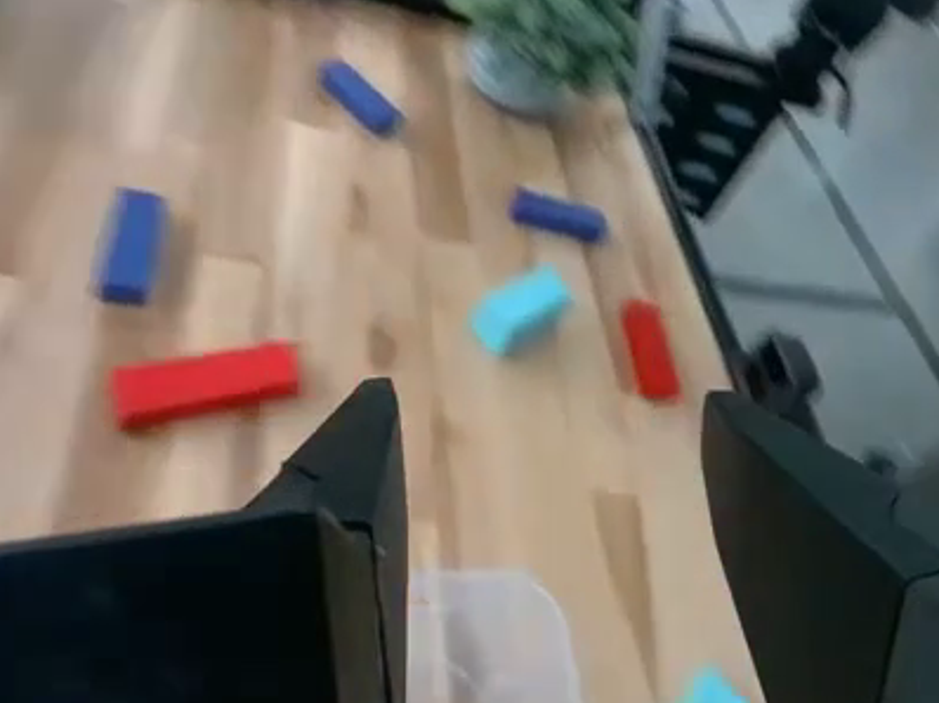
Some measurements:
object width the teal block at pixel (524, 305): 4 cm
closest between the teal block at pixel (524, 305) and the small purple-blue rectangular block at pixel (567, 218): the teal block
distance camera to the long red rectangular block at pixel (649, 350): 52 cm
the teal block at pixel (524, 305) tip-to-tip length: 7 cm
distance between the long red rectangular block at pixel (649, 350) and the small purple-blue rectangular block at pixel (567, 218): 13 cm
